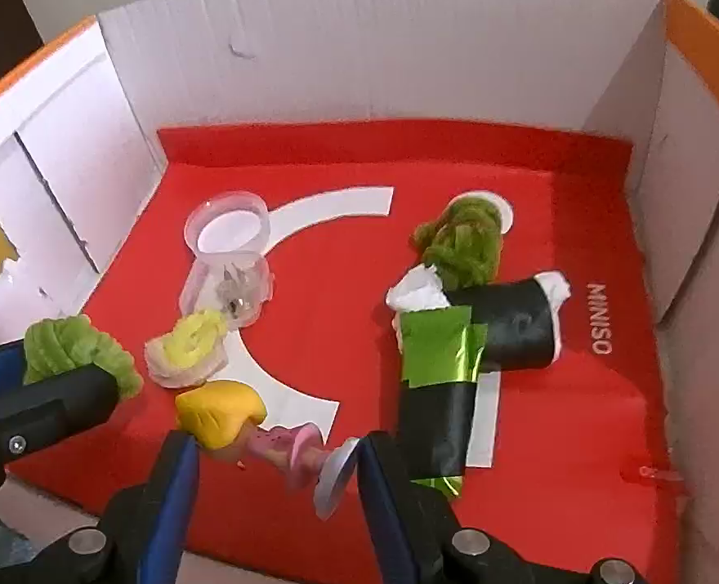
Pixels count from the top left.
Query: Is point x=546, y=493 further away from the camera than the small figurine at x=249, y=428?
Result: yes
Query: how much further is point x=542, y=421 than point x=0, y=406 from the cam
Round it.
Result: about 6 centimetres
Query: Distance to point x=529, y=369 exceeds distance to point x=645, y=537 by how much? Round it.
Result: about 5 centimetres
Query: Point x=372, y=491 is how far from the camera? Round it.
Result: about 10 centimetres
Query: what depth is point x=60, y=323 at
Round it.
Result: about 13 centimetres
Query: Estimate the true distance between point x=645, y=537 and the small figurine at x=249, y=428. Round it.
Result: about 12 centimetres
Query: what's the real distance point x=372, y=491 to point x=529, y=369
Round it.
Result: about 10 centimetres
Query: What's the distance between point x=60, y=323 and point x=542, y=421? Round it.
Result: about 16 centimetres
